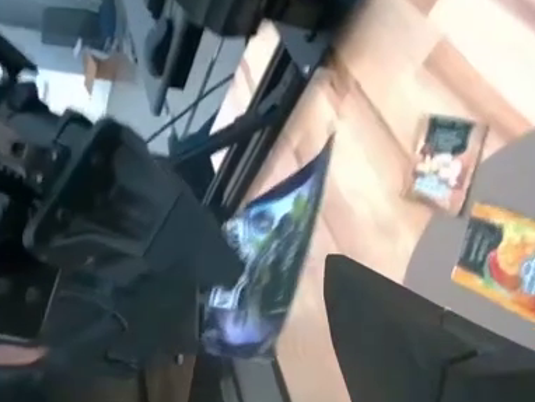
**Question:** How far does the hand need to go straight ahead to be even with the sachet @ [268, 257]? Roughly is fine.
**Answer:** 0.04 metres

